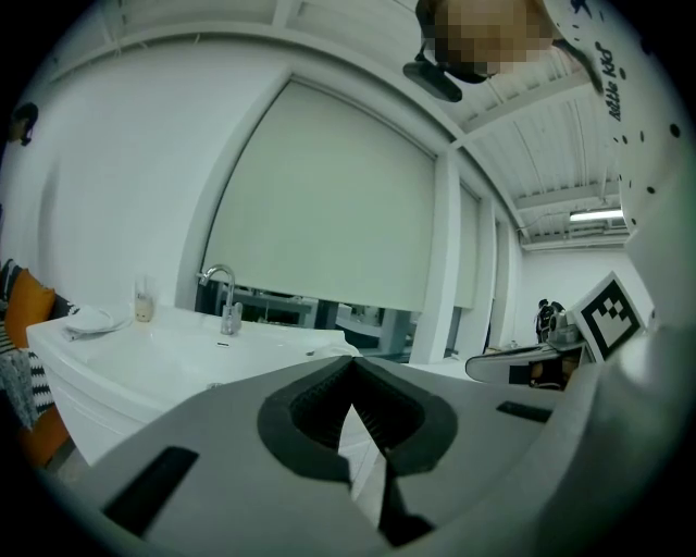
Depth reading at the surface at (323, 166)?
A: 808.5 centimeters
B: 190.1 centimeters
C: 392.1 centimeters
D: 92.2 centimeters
D

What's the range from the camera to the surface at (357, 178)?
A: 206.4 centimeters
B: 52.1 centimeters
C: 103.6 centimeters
C

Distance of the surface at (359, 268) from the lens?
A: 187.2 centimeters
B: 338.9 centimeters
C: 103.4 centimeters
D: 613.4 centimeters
C

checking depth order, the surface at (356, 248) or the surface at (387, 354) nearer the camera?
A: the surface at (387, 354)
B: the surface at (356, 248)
B

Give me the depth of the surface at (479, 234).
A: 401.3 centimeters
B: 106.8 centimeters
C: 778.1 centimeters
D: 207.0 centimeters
D

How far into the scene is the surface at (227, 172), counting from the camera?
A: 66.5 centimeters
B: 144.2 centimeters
A

